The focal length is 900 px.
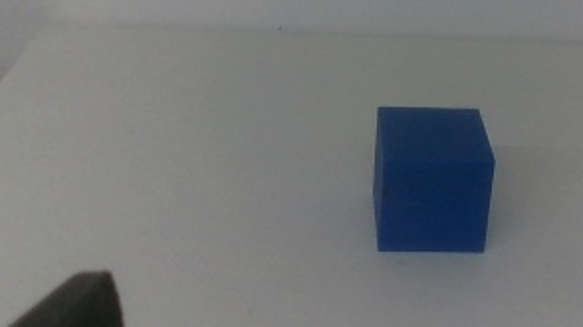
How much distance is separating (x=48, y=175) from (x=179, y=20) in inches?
7.66

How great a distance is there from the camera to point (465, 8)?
0.611m

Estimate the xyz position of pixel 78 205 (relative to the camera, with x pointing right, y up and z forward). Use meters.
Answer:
(-0.102, -0.020, 0.449)

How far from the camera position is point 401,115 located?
16.60 inches

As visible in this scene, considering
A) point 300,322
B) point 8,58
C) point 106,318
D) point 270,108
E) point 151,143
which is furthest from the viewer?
point 8,58

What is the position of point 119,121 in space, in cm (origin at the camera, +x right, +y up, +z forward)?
(-9.6, 2.4, 52.0)

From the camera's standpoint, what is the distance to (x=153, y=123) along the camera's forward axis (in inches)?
20.45

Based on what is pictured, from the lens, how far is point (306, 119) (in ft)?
1.711

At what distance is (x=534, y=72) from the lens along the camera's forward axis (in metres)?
0.580

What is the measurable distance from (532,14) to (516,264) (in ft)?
0.857

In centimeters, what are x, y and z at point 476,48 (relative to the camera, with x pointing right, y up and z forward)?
(12.9, 8.0, 61.4)

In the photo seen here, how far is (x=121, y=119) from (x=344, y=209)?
0.498ft

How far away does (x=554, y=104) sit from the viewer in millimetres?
541

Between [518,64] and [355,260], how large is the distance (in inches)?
9.68

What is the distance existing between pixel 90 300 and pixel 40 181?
0.371 m

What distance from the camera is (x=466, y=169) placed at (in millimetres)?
384

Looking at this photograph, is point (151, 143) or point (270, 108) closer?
point (151, 143)

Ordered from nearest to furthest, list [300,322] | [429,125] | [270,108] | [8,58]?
1. [300,322]
2. [429,125]
3. [270,108]
4. [8,58]

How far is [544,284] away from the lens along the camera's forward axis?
39.4cm

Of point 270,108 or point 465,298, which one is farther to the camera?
point 270,108

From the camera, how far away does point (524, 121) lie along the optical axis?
0.521m

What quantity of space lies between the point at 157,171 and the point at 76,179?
40 mm

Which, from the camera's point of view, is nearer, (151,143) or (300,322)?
(300,322)
